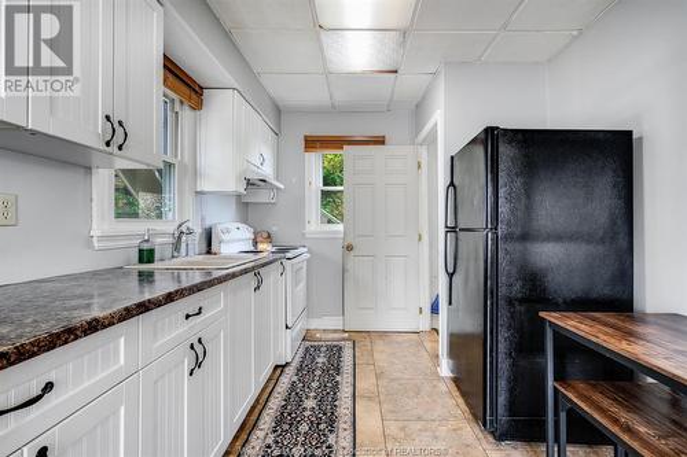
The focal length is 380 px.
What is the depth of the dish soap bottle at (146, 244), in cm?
200.8
